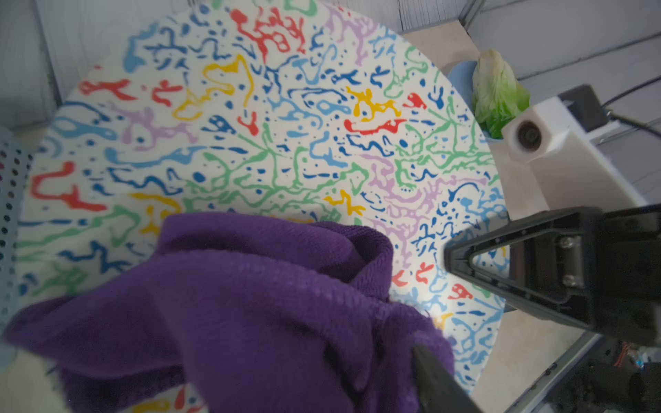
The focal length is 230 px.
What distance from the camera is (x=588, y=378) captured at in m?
0.381

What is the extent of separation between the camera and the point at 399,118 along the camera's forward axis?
14.1cm

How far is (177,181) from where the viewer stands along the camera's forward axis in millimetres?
118

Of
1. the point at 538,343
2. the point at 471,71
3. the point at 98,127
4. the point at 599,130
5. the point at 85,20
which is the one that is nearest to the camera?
the point at 98,127

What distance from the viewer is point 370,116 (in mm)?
143

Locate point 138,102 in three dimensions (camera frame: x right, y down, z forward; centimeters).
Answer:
(-9.7, -5.3, 11.3)

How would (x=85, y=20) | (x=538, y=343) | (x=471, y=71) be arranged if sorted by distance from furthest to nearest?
(x=471, y=71)
(x=538, y=343)
(x=85, y=20)

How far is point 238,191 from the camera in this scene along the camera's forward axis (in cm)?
12.7

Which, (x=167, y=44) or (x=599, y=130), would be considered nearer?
(x=167, y=44)

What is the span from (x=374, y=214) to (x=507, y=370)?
1.370 ft

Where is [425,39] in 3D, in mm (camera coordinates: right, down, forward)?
(207, -390, 541)

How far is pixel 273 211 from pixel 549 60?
71.0cm

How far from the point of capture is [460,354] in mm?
146

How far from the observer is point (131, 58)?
0.366 feet

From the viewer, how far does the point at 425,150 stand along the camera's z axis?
146 mm

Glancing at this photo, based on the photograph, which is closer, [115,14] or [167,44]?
[167,44]

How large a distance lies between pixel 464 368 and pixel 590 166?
0.138 meters

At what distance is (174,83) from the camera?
117 millimetres

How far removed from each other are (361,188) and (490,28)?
27.44 inches

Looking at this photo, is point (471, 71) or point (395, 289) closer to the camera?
point (395, 289)

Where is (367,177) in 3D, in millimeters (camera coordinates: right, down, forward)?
(19, -23, 147)

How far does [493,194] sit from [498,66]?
1.457 feet

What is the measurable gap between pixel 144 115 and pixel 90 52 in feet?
1.132
